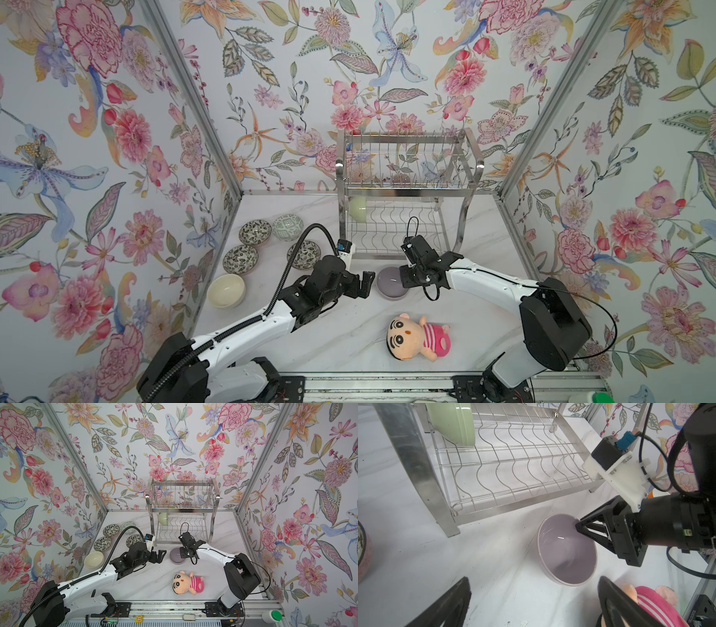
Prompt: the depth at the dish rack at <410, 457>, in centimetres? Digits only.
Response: 11

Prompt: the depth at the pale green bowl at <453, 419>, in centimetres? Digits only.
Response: 21

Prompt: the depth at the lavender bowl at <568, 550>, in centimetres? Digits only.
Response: 28

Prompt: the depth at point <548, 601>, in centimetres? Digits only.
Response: 24

